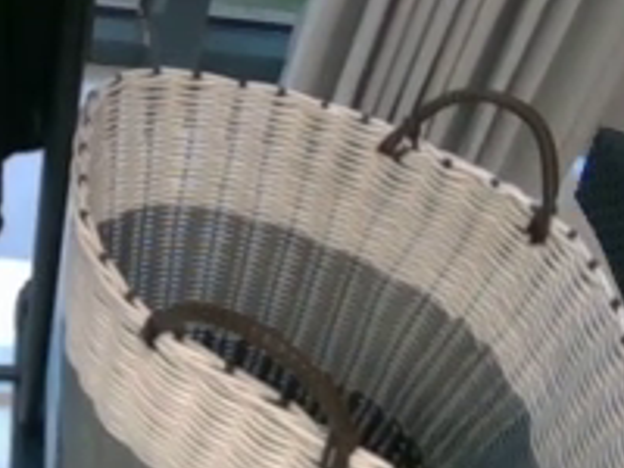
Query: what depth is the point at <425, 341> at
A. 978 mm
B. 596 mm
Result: A
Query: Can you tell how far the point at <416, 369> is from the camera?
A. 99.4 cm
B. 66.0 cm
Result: A
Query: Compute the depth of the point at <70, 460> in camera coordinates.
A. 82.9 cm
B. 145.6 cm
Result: A
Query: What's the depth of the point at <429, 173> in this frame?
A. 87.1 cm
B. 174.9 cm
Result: A
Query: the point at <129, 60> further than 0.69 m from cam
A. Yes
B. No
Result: A
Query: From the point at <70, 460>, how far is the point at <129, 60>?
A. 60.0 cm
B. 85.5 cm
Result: B
